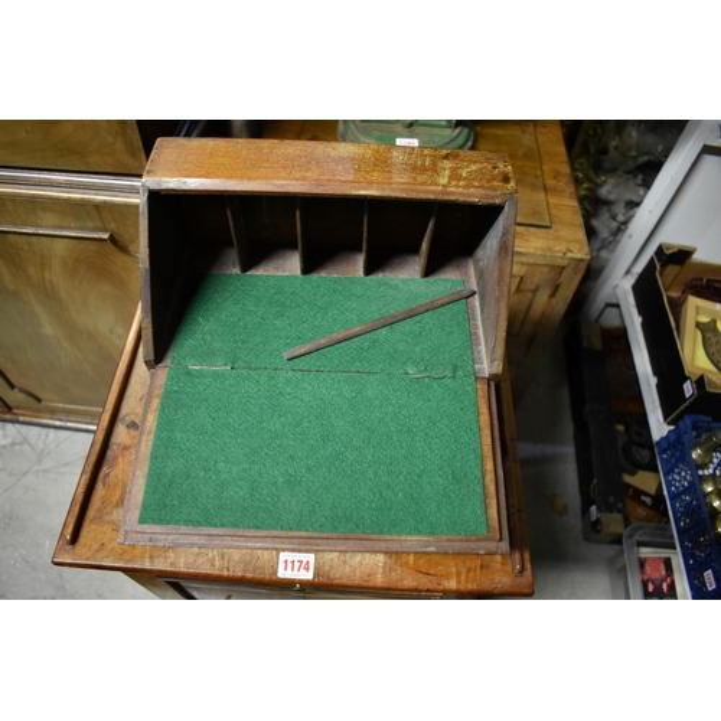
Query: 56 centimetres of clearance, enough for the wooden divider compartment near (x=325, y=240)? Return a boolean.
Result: True
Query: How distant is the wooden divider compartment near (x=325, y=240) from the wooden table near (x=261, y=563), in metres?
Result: That's roughly 0.348 metres.
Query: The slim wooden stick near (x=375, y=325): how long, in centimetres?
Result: Approximately 20.4 centimetres.
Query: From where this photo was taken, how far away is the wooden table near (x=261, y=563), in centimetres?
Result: It's about 81.2 centimetres away.
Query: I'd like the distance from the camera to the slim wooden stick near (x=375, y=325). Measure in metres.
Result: Approximately 0.890 metres.
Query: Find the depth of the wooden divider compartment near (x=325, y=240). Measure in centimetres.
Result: Its depth is about 93.5 centimetres.
